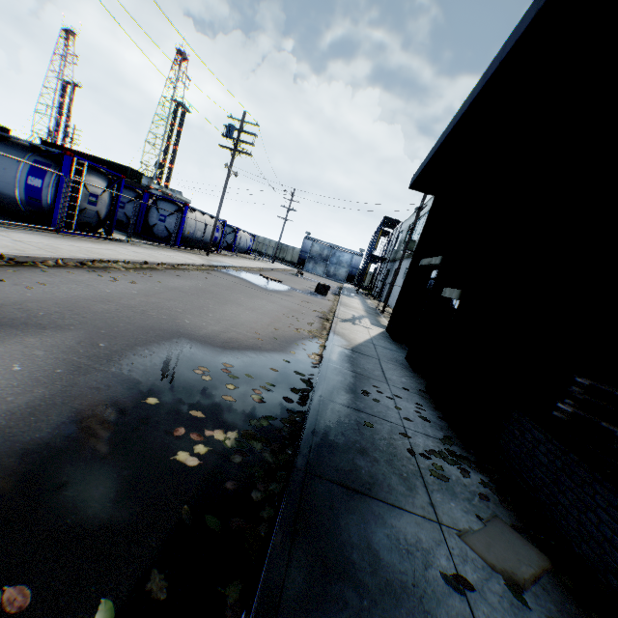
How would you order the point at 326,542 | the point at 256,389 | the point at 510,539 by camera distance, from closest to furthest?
1. the point at 326,542
2. the point at 510,539
3. the point at 256,389

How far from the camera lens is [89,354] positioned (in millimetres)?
4293

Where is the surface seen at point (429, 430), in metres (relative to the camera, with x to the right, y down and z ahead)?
(1.92, 1.93, 4.93)

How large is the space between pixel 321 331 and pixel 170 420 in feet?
24.0

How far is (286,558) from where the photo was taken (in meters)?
2.12

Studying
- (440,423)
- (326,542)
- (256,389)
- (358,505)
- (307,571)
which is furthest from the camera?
(440,423)

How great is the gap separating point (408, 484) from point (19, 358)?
4.76 metres

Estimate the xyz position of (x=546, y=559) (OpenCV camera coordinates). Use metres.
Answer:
(2.22, 2.35, 2.89)

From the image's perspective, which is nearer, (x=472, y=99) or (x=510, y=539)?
(x=510, y=539)

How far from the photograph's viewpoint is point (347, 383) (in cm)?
580

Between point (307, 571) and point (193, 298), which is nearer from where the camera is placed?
point (307, 571)

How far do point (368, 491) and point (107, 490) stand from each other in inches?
89.9

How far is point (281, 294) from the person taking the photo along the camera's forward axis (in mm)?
16172

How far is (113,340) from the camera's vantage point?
16.3ft

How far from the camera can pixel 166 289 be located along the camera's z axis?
945 cm

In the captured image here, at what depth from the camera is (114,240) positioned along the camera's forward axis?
14.6 m

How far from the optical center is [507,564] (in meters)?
2.70

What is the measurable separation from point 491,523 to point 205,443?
3.07 m

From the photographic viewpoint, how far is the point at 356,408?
485 cm

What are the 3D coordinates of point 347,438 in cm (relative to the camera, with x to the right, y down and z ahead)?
(48, 164, 389)

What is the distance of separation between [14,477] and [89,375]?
1696mm

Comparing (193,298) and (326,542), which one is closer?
(326,542)

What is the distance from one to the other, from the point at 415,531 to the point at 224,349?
14.6ft
